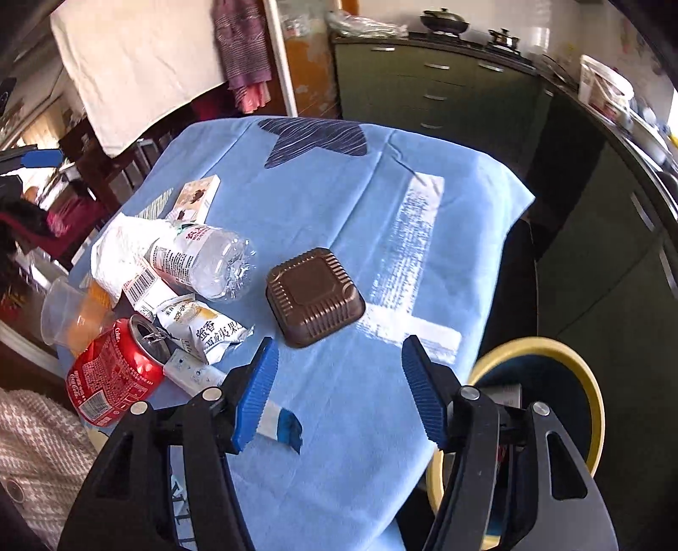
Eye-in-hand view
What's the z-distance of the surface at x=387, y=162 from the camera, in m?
0.297 m
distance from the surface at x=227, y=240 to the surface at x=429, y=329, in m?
0.171 m
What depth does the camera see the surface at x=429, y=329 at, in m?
0.190 m
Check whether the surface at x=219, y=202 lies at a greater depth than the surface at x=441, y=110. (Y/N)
N
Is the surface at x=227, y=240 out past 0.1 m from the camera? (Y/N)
Y
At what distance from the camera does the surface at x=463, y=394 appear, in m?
0.071 m
